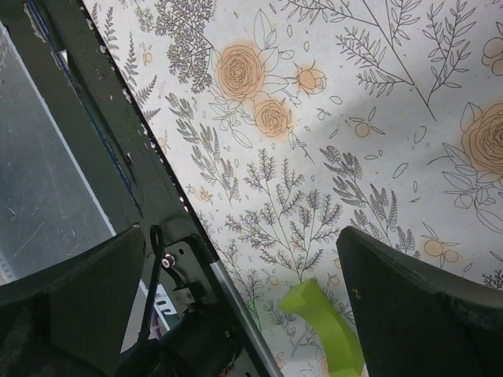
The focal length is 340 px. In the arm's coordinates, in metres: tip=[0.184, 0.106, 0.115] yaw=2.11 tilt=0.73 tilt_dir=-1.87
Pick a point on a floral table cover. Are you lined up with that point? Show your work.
Floral table cover: pixel (358, 113)
Spot straight below the gripper: (324, 170)
Gap right in the image ≈ 0.020 m
Gap up in the image ≈ 0.041 m
Image right, in the arm's axes = (cos(yaw), sin(yaw)) = (cos(2.11), sin(2.11)) = (-0.513, 0.858)
Image up, in the arm's axes = (-sin(yaw), cos(yaw)) = (-0.858, -0.513)
Move = gap right × image right + gap up × image up = 0.020 × (-0.513, 0.858) + 0.041 × (-0.858, -0.513) = (-0.045, -0.004) m
New position = tip + move = (0.184, 0.106) + (-0.045, -0.004) = (0.139, 0.102) m
Length of the move = √((-0.045)² + (-0.004)²) = 0.045 m
Lined up (within 0.02 m)? 0.045 ≥ 0.02, so no
